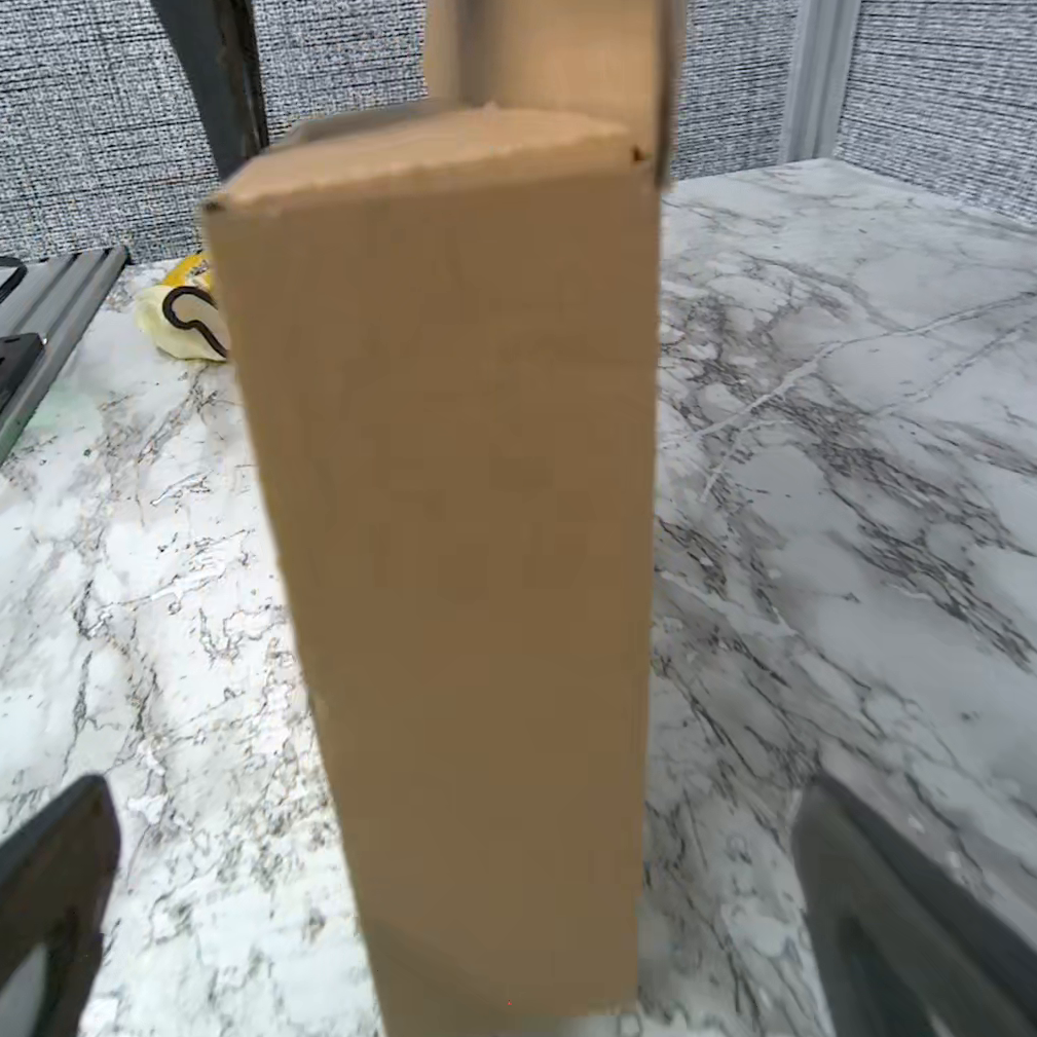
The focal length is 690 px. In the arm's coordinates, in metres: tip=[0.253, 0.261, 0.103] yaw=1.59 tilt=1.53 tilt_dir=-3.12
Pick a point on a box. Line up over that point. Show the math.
Box: at (465, 526)
Spot straight below the gripper: (474, 1019)
Offset right in the image: about 0.004 m
Offset up in the image: about 0.013 m
Image right, in the arm's axes = (cos(yaw), sin(yaw)) = (cos(1.59), sin(1.59)) = (-0.019, 1.000)
Image up, in the arm's axes = (-sin(yaw), cos(yaw)) = (-1.000, -0.019)
Move = offset right * image right + offset up * image up = 0.004 * (-0.019, 1.000) + 0.013 * (-1.000, -0.019) = (-0.013, 0.004) m
Goal = tip + move = (0.253, 0.261) + (-0.013, 0.004) = (0.240, 0.265) m
Length of the move = sqrt((-0.013)^2 + 0.004^2) = 0.014 m
Lined up to begin with (within 0.02 m)? 0.014 < 0.02, so yes
